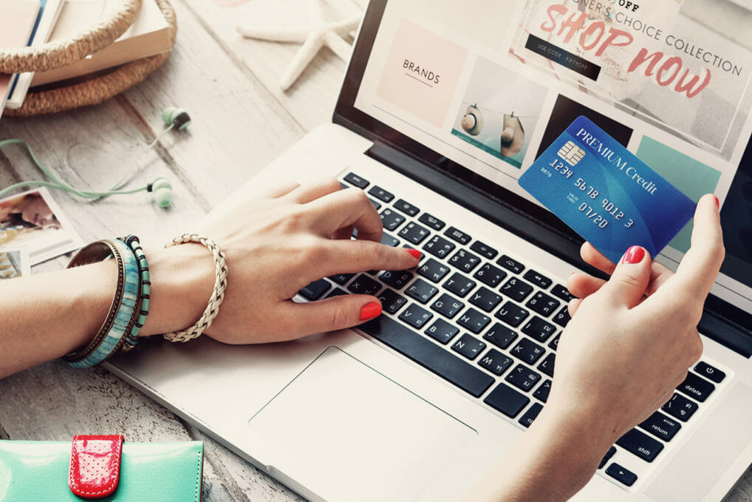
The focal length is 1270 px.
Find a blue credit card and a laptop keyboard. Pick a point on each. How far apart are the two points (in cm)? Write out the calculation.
Blue credit card: at (607, 193), depth ≈ 78.7 cm
Laptop keyboard: at (490, 324), depth ≈ 81.0 cm
Difference in the image plane ≈ 10.9 cm
Depth difference = 81.0 - 78.7 = 2.3 cm
Distance = √(difference in the image plane² + depth difference²) = √(10.9² + 2.3²) = 11.1 cm
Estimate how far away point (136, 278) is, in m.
0.776
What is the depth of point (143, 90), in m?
0.991
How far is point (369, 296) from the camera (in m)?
0.813
